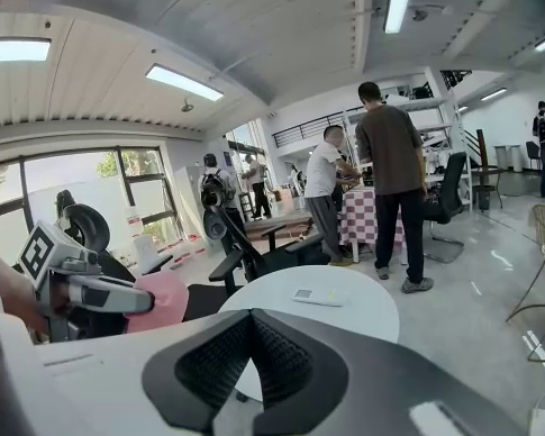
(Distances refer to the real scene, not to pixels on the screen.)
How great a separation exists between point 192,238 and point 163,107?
8.585 feet

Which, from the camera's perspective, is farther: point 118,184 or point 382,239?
point 118,184

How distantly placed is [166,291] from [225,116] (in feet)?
14.46

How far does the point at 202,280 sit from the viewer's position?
7.281ft

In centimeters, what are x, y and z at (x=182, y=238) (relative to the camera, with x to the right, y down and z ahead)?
(-196.6, 45.0, 337.5)

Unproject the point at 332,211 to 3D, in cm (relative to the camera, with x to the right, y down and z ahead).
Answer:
(62.4, -6.7, 174.2)

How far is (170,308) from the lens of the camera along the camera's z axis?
0.17m

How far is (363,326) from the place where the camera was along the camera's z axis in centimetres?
32.7

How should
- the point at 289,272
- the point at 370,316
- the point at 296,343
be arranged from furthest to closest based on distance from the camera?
the point at 289,272 → the point at 370,316 → the point at 296,343

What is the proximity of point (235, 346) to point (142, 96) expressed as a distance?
3.26 metres

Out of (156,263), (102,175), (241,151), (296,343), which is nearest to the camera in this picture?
(296,343)

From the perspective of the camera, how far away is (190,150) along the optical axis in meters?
3.71

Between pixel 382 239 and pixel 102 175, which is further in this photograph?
pixel 102 175

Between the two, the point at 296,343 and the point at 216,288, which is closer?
the point at 296,343

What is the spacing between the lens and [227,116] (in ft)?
11.97

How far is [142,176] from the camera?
2.76 meters

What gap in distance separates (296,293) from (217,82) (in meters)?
3.23

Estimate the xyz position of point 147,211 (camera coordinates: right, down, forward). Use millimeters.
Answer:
(-2458, -144, 2831)

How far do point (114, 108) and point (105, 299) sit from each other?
3.30 m

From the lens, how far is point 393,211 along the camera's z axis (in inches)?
47.92

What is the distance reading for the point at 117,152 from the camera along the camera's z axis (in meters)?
2.29

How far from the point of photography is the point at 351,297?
43.9 centimetres

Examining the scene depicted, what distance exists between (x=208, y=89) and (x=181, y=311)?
8.905 ft
